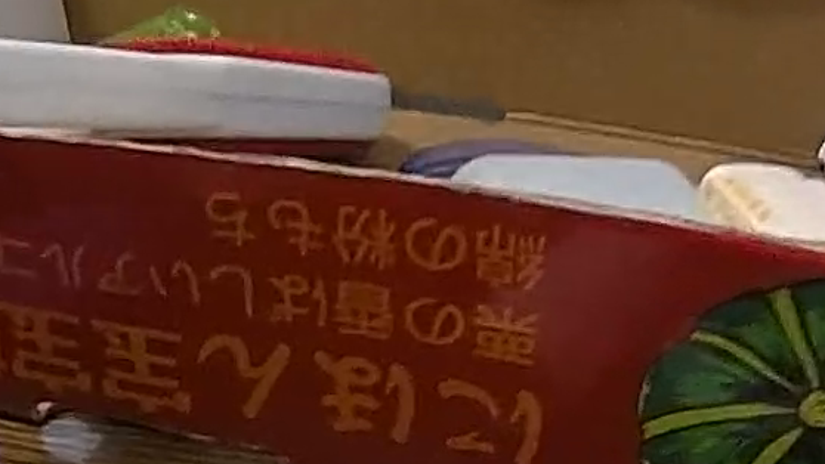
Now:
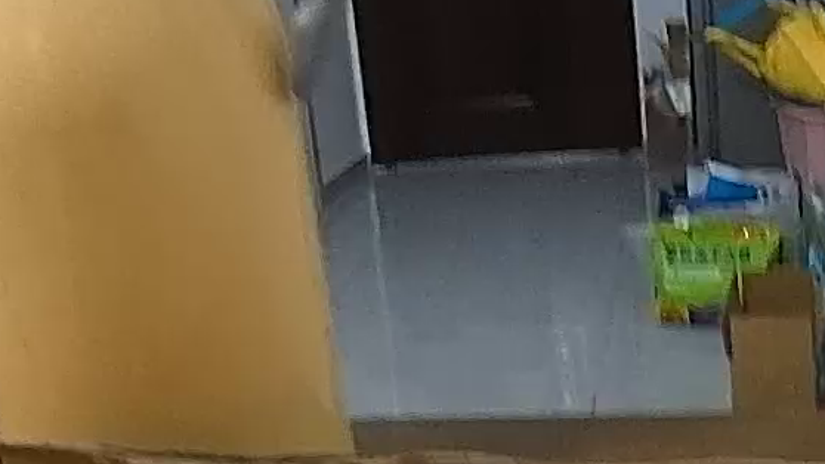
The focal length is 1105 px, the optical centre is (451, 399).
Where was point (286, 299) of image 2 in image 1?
out of view
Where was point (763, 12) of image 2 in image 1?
out of view
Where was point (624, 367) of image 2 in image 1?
hidden
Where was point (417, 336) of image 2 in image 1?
hidden
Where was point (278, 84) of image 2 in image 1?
out of view
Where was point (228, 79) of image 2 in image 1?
out of view
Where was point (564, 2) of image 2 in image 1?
out of view
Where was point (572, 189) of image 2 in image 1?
out of view
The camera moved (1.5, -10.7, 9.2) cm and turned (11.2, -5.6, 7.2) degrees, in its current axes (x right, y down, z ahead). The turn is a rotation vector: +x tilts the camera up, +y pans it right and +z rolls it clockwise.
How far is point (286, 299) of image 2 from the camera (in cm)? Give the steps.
In image 1: out of view, so can't triangulate
Depth: about 38.8 cm
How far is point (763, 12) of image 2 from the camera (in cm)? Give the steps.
In image 1: out of view, so can't triangulate
Depth: about 247.2 cm
